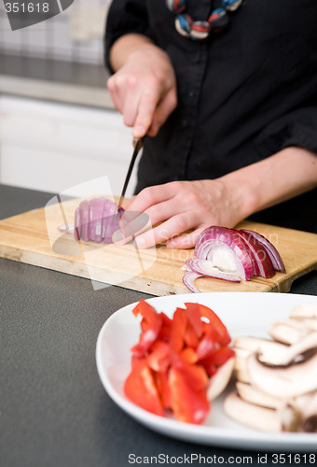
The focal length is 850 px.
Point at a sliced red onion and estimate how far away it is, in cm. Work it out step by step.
Pixel: (225, 251)
Edge pixels: (200, 233), (253, 272)
Size in pixels = √((253 − 200)² + (272 − 233)²) = 66 px
Real size ≈ 7.4 cm
Distance = focal length × real size / size in pixels = 850 × 7.4 / 66 = 95.3 cm
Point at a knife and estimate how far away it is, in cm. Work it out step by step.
Pixel: (130, 170)
Edge pixels: (117, 211), (141, 138)
Size in pixels = √((141 − 117)² + (211 − 138)²) = 77 px
Real size ≈ 10.6 cm
Distance = focal length × real size / size in pixels = 850 × 10.6 / 77 = 117.0 cm
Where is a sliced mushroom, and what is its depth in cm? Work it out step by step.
Pixel: (251, 414)
Edge pixels: (224, 403), (280, 427)
Size in pixels = √((280 − 224)² + (427 − 403)²) = 61 px
Real size ≈ 4.9 cm
Distance = focal length × real size / size in pixels = 850 × 4.9 / 61 = 68.3 cm
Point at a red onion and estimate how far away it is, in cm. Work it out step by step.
Pixel: (231, 256)
Edge pixels: (186, 261), (278, 253)
Size in pixels = √((278 − 186)² + (261 − 253)²) = 92 px
Real size ≈ 10.5 cm
Distance = focal length × real size / size in pixels = 850 × 10.5 / 92 = 97.0 cm
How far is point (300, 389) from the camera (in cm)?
66.8
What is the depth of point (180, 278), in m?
0.96
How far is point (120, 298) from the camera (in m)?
0.92
